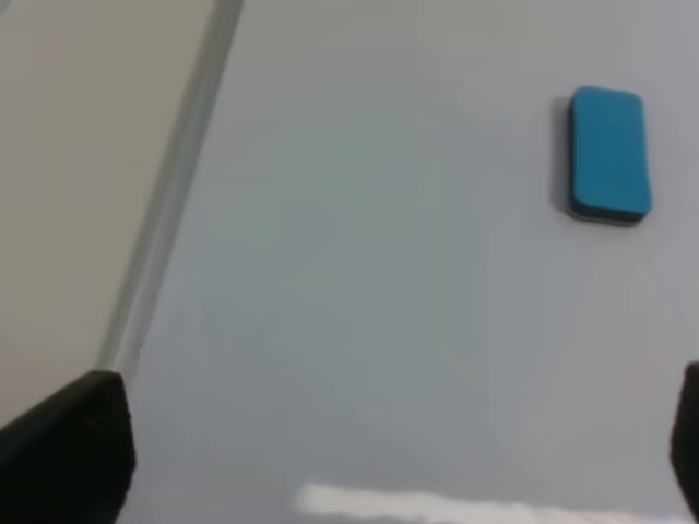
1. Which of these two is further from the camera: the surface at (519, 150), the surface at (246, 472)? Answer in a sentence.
The surface at (519, 150) is the more distant one.
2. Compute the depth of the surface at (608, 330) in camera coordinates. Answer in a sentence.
It's about 0.423 m away.
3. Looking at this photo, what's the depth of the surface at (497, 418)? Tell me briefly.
Roughly 0.381 m.
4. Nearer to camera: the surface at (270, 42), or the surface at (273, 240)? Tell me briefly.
Going with the surface at (273, 240).
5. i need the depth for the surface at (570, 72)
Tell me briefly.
About 0.543 m.
